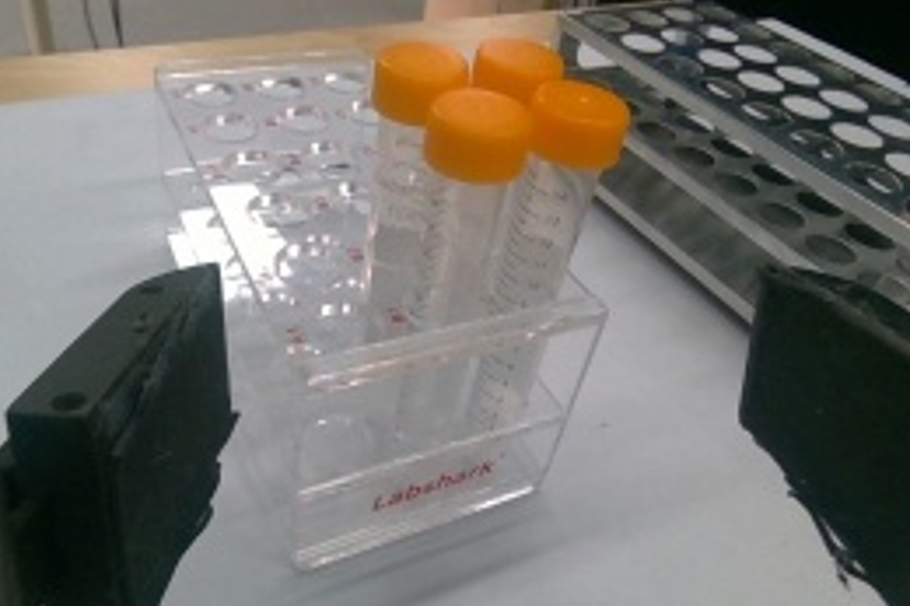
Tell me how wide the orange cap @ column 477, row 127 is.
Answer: 0.020 m.
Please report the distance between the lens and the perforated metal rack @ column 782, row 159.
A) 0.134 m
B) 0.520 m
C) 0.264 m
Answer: C
